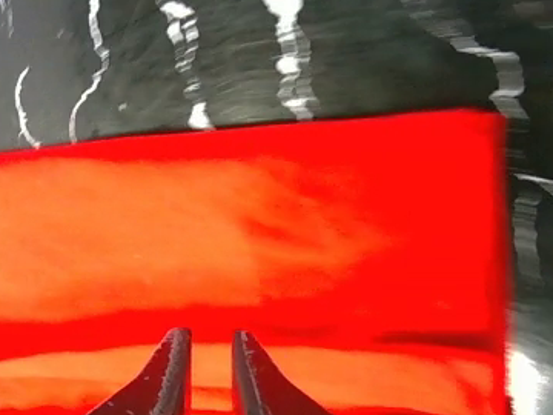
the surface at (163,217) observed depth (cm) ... 20.9
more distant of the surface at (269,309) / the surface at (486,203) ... surface at (269,309)
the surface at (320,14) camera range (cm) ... 18.4
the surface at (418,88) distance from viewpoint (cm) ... 17.9
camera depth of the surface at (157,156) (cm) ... 20.5
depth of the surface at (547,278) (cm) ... 17.9
